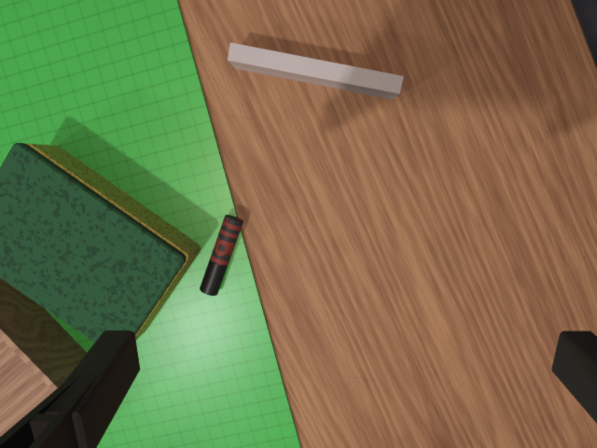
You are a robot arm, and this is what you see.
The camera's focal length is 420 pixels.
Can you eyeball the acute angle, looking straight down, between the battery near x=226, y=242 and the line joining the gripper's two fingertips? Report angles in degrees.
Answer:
About 69 degrees
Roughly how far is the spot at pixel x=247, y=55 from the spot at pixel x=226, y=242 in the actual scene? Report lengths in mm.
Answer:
About 94 millimeters
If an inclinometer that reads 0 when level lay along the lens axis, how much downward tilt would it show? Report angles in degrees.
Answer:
About 81 degrees
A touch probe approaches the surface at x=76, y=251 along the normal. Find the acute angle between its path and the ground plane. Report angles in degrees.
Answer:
About 90 degrees
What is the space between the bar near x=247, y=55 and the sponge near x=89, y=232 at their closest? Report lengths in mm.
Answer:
About 89 millimeters
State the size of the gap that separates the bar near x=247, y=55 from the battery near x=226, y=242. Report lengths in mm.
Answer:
About 76 millimeters
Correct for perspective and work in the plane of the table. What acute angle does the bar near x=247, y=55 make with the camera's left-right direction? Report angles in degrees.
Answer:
About 11 degrees
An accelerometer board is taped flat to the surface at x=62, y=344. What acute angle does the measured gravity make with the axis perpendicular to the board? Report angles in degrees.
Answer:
About 90 degrees
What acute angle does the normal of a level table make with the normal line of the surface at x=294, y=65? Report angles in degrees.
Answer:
About 0 degrees
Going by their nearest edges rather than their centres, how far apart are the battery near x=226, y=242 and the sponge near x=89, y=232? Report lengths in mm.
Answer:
About 7 millimeters
